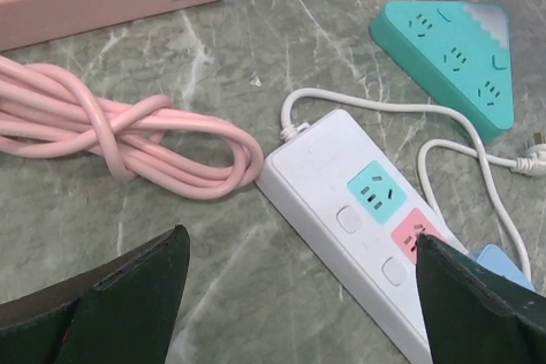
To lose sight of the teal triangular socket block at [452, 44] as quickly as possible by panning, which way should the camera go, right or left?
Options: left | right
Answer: left
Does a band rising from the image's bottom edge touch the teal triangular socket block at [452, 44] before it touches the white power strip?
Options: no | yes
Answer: no
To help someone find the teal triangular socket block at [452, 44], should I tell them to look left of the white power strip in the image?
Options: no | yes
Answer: no
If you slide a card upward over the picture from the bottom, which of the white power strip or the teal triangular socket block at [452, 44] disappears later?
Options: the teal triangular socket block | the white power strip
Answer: the teal triangular socket block
